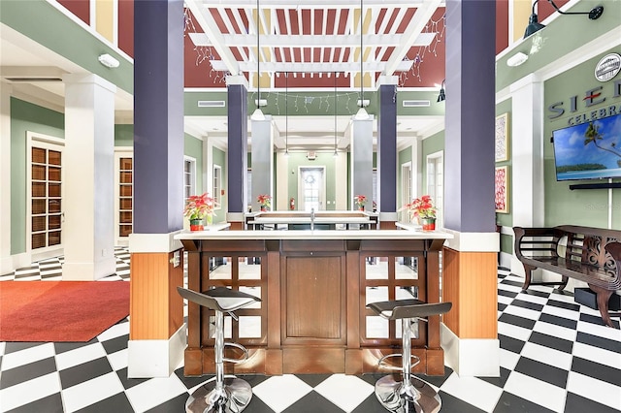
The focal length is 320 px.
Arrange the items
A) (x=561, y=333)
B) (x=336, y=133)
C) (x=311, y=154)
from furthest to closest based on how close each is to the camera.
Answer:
(x=311, y=154) → (x=336, y=133) → (x=561, y=333)

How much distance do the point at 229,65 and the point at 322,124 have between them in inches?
141

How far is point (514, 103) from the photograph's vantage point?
208 inches

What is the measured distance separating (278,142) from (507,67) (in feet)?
23.6

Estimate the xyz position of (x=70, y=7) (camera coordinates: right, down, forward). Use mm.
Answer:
(-3589, -2980, 4762)

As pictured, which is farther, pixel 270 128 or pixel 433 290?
pixel 270 128

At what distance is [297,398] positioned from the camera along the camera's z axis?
2197mm

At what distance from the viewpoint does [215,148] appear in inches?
460

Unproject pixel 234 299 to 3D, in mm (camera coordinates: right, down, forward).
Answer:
(-524, 637, 2191)

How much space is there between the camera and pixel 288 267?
2580 mm

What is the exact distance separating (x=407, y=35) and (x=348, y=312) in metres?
4.17

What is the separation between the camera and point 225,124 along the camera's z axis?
885cm

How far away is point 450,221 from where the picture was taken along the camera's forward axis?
106 inches

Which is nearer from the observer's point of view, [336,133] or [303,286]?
[303,286]

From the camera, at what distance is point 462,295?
2514 millimetres

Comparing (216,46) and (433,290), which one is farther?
(216,46)

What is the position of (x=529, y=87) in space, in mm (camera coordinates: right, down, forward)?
(3388, -1840, 4934)

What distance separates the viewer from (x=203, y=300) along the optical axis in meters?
1.94

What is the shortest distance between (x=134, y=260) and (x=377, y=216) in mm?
4542

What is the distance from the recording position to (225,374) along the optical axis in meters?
2.49

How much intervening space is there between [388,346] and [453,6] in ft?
9.28

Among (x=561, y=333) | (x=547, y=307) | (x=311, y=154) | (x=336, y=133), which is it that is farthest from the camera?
(x=311, y=154)

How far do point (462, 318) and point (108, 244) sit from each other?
219 inches
